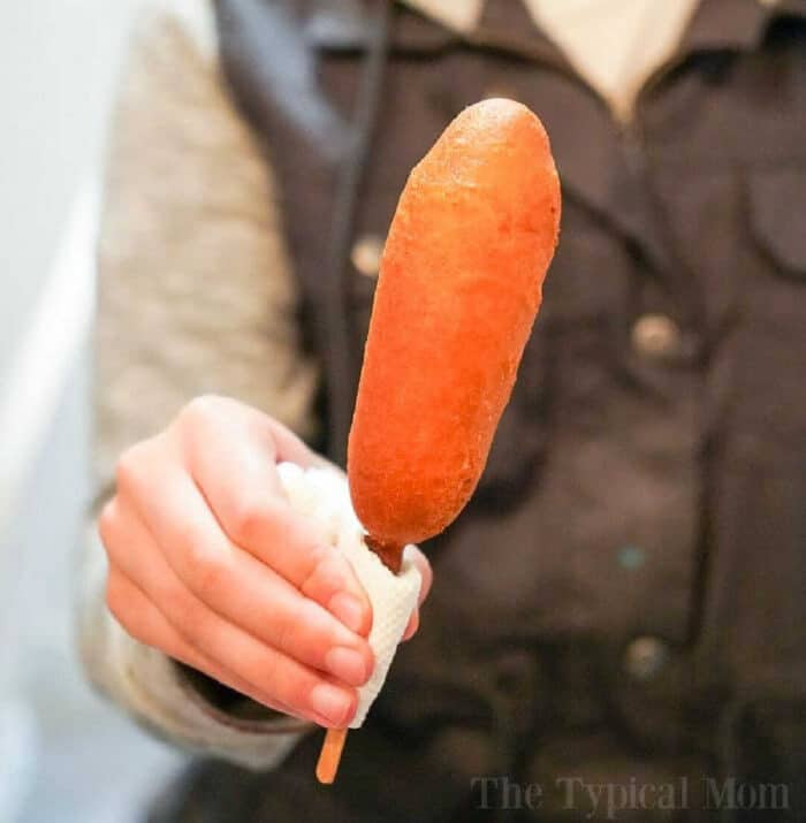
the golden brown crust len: 12.4cm.
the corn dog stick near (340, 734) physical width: 0.6cm.
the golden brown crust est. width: 4.2cm.
